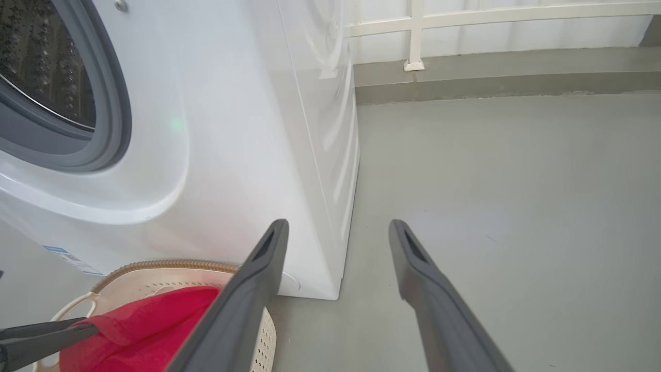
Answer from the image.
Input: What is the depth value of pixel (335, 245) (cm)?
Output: 40.6cm.
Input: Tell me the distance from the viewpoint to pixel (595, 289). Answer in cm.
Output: 40.6cm.
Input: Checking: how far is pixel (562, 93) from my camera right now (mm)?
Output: 834mm.
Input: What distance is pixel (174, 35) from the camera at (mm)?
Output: 167mm.
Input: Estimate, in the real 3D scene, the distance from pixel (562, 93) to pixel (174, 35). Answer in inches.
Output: 45.6in.
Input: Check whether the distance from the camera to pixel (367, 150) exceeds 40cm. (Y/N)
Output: Y.
